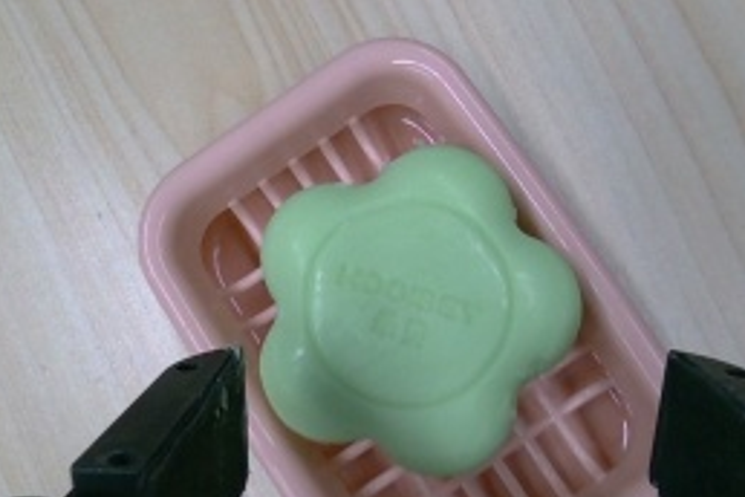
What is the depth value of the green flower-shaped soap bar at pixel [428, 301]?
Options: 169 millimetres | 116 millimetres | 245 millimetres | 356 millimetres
116 millimetres
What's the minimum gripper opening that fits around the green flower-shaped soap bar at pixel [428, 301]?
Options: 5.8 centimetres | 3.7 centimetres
5.8 centimetres
